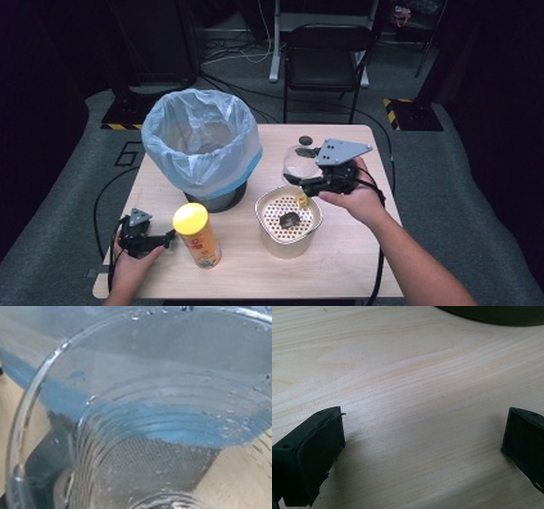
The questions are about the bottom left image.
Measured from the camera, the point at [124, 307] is 8 inches away.
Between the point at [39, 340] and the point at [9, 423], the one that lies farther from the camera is the point at [9, 423].
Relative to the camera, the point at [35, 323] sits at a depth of 9 inches.
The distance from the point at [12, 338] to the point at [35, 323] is 1 inch.
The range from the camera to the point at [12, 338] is 10 inches.
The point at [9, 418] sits 19 inches from the camera.
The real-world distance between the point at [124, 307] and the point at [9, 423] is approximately 12 inches.
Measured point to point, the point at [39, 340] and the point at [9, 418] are 10 inches apart.
